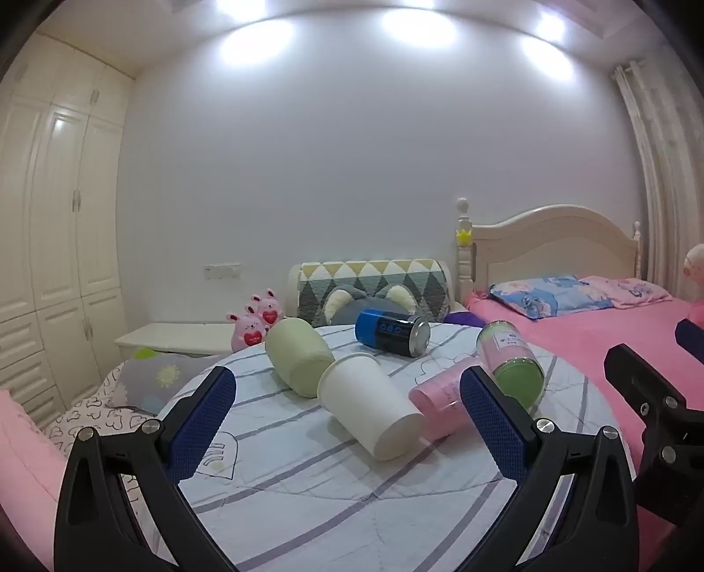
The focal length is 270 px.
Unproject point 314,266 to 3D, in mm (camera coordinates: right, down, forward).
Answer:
(-148, -104, 1282)

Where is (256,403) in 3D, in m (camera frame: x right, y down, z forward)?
(-0.106, 0.136, 0.288)

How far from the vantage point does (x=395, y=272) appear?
121.1cm

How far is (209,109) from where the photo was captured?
4.013ft

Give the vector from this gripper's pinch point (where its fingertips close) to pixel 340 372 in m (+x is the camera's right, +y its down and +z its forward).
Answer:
(-0.005, 0.042, 0.112)

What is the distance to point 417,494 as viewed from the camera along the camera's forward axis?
154 mm

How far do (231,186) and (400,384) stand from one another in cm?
138.9

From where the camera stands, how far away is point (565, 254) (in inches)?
48.92

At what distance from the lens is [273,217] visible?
4.388 ft

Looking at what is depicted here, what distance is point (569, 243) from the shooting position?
1.224 metres

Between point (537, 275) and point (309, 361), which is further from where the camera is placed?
point (537, 275)

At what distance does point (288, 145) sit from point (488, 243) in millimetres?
1155

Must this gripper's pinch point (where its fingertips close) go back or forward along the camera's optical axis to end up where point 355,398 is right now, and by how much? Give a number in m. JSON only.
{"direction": "forward", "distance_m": 0.087}

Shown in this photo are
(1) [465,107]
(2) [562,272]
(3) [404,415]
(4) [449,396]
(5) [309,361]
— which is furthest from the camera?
(2) [562,272]

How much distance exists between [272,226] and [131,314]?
127.2 cm

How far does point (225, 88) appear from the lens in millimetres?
1194

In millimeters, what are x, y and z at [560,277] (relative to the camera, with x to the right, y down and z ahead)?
(1249, -64, 1220)

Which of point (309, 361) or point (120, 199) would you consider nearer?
point (309, 361)

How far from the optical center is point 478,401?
0.090 metres

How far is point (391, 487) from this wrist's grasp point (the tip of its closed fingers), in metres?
0.126

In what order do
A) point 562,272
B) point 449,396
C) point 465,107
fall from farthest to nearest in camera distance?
point 562,272 → point 465,107 → point 449,396

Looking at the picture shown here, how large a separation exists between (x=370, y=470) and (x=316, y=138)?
1.416 meters

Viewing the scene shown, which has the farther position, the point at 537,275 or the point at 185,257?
the point at 185,257

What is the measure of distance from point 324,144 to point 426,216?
638 millimetres

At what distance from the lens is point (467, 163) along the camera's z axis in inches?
48.24

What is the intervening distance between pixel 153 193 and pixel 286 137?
93.5cm

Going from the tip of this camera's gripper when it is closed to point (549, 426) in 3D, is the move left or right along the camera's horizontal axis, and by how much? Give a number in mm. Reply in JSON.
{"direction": "right", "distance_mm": 65}
